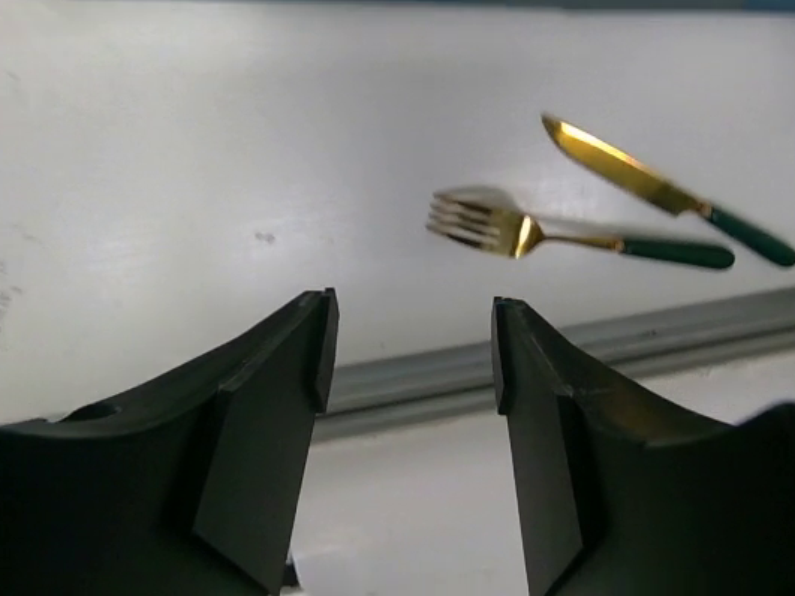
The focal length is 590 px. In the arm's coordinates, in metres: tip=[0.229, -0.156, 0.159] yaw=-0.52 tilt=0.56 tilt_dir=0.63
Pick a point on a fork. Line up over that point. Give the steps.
Fork: at (509, 232)
Spot straight below the gripper: (348, 167)
Error right in the picture ≈ 0.078 m
Error up in the picture ≈ -0.034 m
Picture right, in the arm's axes = (cos(yaw), sin(yaw)) = (cos(-0.52), sin(-0.52)) = (0.868, -0.497)
Picture up, in the arm's axes = (-sin(yaw), cos(yaw)) = (0.497, 0.868)
Move = error right × picture right + error up × picture up = 0.078 × (0.868, -0.497) + (-0.034) × (0.497, 0.868) = (0.051, -0.068) m
Goal = tip + move = (0.229, -0.156) + (0.051, -0.068) = (0.280, -0.224) m
Length of the move = √(0.051² + (-0.068)²) = 0.085 m
Lined up before the move (within 0.02 m)? 0.085 ≥ 0.02, so no
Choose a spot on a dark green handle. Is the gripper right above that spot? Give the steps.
Dark green handle: at (774, 250)
Spot straight below the gripper: (348, 167)
Error right in the picture ≈ 0.257 m
Error up in the picture ≈ -0.066 m
Picture right, in the arm's axes = (cos(yaw), sin(yaw)) = (cos(-0.52), sin(-0.52)) = (0.868, -0.497)
Picture up, in the arm's axes = (-sin(yaw), cos(yaw)) = (0.497, 0.868)
Move = error right × picture right + error up × picture up = 0.257 × (0.868, -0.497) + (-0.066) × (0.497, 0.868) = (0.190, -0.185) m
Goal = tip + move = (0.229, -0.156) + (0.190, -0.185) = (0.419, -0.341) m
Length of the move = √(0.190² + (-0.185)²) = 0.265 m
Lined up (within 0.02 m)? 0.265 ≥ 0.02, so no
